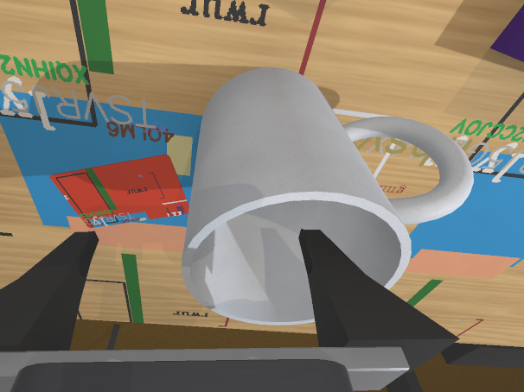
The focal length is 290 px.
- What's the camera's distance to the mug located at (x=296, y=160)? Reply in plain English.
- Roughly 0.087 meters.
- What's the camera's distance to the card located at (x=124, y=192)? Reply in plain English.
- Roughly 0.207 meters.
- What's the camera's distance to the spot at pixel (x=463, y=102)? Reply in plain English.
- Roughly 0.163 meters.
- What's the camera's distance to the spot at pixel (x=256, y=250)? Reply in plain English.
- Roughly 0.155 meters.
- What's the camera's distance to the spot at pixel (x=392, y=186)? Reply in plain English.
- Roughly 0.204 meters.
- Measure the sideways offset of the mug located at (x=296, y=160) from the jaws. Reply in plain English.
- Probably 0.032 meters to the right.
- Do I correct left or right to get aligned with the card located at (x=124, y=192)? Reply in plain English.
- Left, I think.
